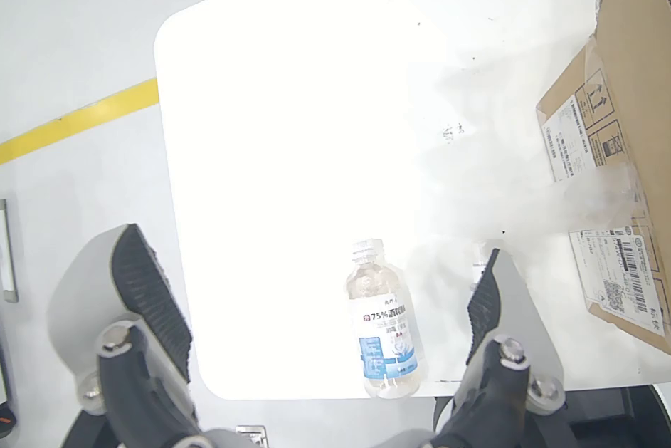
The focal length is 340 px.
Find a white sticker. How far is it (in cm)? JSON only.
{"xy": [380, 318], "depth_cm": 37.1}
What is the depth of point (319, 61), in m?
0.450
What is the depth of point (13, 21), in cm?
155.5
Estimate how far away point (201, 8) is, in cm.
50.1
